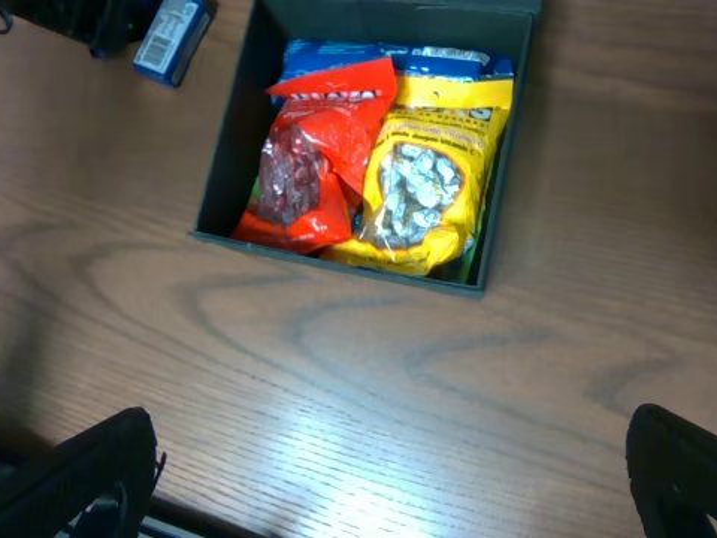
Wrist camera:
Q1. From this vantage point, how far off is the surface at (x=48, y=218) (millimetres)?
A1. 458 mm

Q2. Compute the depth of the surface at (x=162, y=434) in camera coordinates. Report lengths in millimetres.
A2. 407 mm

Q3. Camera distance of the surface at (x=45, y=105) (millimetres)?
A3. 476 mm

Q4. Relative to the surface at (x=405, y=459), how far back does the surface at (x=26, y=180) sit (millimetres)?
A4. 110 mm

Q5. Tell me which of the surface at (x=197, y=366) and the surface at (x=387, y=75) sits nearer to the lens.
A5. the surface at (x=387, y=75)

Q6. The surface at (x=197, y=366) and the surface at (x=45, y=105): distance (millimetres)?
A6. 298 mm

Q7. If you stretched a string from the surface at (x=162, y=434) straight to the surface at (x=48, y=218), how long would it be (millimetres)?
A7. 226 mm

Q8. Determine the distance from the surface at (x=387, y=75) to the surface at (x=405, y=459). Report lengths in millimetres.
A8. 277 mm

